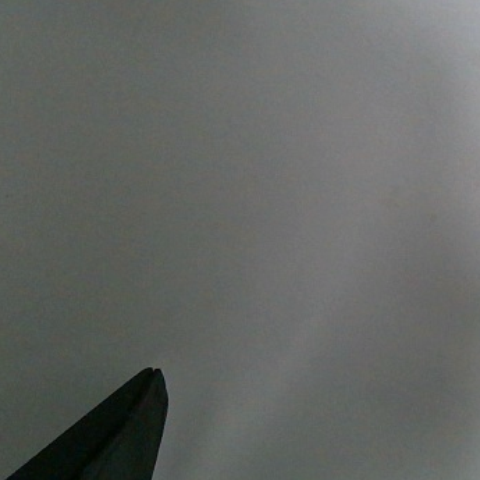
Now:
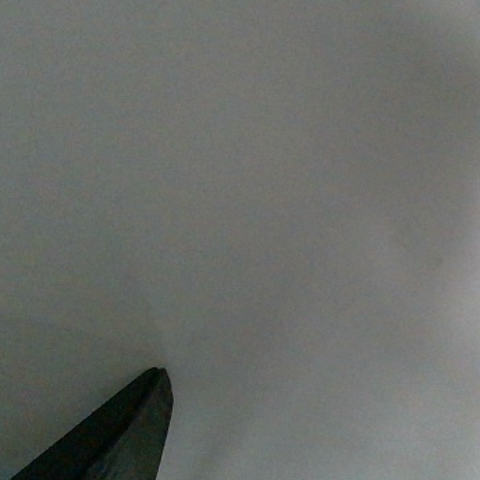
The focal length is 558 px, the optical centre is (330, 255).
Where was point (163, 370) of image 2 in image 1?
on the gripper
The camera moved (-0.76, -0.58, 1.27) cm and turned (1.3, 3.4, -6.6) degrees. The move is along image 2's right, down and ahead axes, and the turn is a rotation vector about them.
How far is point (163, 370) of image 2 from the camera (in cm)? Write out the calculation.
In image 1: it moves with the camera, so can't triangulate
Depth ≈ 9.4 cm
